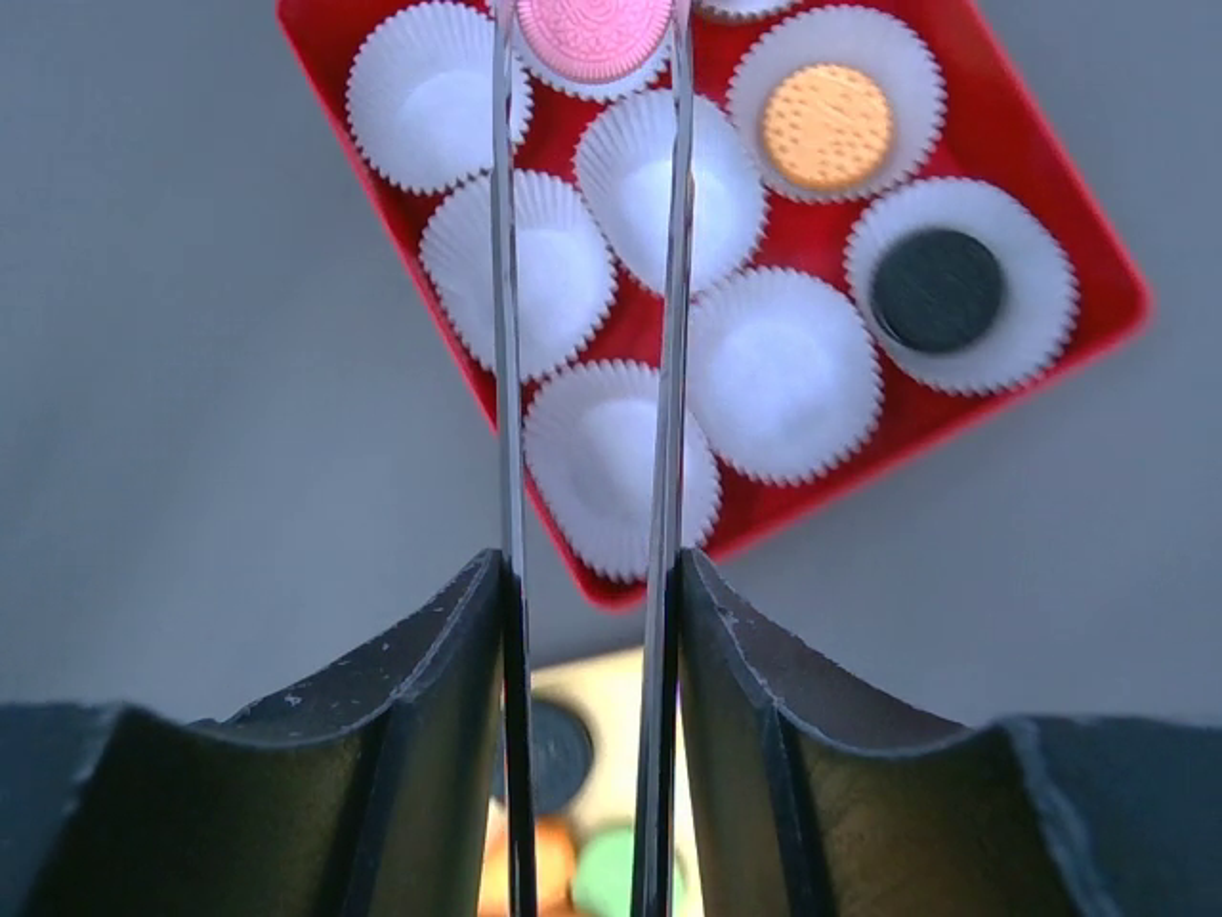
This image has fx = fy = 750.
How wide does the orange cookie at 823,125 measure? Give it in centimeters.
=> About 4.8 cm
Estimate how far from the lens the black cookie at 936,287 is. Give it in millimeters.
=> About 273 mm
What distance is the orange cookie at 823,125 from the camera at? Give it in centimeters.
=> About 28.0 cm
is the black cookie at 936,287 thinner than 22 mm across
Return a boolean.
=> False
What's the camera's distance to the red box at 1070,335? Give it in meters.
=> About 0.257 m
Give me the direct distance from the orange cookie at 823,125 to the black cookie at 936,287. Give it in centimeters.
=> About 7.5 cm
